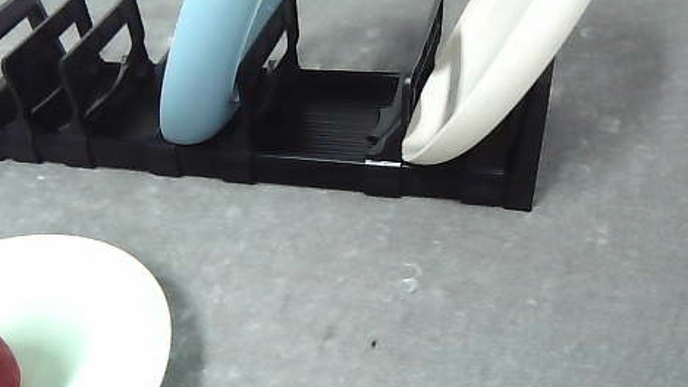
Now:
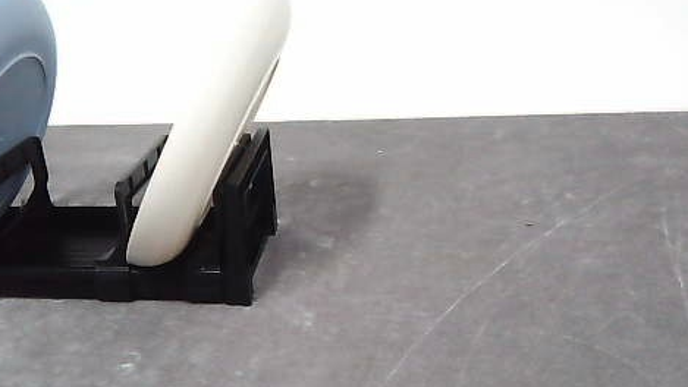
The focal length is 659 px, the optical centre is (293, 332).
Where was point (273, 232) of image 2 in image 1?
[547, 109]
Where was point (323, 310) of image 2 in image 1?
[618, 224]
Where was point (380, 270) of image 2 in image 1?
[683, 171]
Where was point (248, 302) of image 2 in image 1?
[529, 207]
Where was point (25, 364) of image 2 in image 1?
[307, 269]
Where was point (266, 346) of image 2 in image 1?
[557, 269]
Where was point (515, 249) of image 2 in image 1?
out of view
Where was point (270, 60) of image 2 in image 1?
out of view
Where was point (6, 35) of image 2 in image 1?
out of view
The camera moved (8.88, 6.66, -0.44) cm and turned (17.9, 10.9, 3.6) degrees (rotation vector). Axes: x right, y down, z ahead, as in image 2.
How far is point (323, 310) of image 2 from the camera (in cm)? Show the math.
Match in image 1: (618, 224)
Lens distortion: small
Without the rotation = (618, 224) rotated by (-17.9, -10.9, -3.6) degrees = (471, 417)
Disparity in x = 471 - 323 = 148 px
Pixels from centre = 471 - 293 = 178 px
Depth = (focal length * move right - pixels from centre * move ahead) / disparity = (659 * 8.88 - 178 * (-0.44)) / 148 = (5851.92 - (-78.32)) / 148 = 5930.24 / 148 = 40.1 cm
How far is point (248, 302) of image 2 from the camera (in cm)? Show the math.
Match in image 1: (529, 207)
Lens distortion: small
Without the rotation = (529, 207) rotated by (-17.9, -10.9, -3.6) degrees = (391, 406)
Disparity in x = 391 - 248 = 143 px
Pixels from centre = 391 - 293 = 98 px
Depth = (focal length * move right - pixels from centre * move ahead) / disparity = (659 * 8.88 - 98 * (-0.44)) / 143 = (5851.92 - (-43.12)) / 143 = 5895.04 / 143 = 41.2 cm
